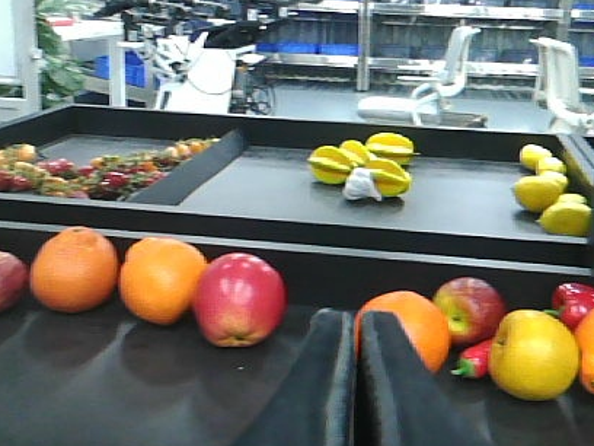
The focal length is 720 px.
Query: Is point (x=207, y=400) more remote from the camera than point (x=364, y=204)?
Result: nope
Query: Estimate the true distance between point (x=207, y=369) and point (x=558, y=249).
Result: 18.3 inches
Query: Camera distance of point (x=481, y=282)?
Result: 30.5 inches
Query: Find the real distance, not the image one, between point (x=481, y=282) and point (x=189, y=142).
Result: 37.4 inches
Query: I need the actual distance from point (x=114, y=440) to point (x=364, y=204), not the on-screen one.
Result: 28.4 inches
